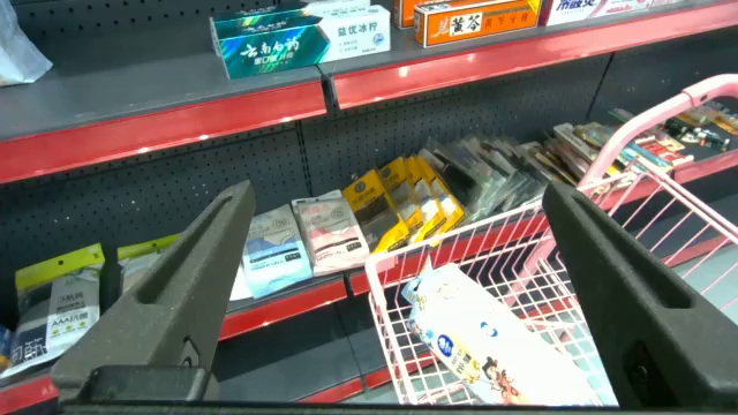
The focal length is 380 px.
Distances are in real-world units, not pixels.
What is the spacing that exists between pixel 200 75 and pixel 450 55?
316mm

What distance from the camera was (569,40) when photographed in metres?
0.526

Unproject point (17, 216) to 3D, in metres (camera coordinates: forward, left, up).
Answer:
(0.698, 0.656, -0.012)

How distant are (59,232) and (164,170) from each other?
245 millimetres

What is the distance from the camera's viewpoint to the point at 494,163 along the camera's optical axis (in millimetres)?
863

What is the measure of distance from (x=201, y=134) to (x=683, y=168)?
111.6 centimetres

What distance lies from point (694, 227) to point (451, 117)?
3.692ft

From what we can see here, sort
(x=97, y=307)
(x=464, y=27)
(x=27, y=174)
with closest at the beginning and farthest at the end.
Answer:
(x=27, y=174), (x=464, y=27), (x=97, y=307)

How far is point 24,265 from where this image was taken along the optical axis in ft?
2.475

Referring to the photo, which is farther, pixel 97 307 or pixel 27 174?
pixel 97 307

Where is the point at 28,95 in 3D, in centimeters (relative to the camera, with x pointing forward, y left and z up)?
(43.9, 40.1, 13.7)

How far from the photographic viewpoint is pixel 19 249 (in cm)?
73.4

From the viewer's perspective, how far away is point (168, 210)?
0.796 m

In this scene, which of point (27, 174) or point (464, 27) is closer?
point (27, 174)

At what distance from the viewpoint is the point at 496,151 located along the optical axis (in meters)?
0.904

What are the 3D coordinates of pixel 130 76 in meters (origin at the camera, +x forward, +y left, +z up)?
(0.463, 0.295, 0.167)

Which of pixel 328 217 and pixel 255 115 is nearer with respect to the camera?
pixel 255 115

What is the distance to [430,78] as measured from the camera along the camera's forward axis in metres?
0.485

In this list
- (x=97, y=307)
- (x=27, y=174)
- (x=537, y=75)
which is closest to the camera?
(x=27, y=174)

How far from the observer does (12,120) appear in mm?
392

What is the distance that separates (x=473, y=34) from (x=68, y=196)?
77.4 cm

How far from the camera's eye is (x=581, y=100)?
1.032 metres

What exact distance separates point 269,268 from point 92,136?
378mm
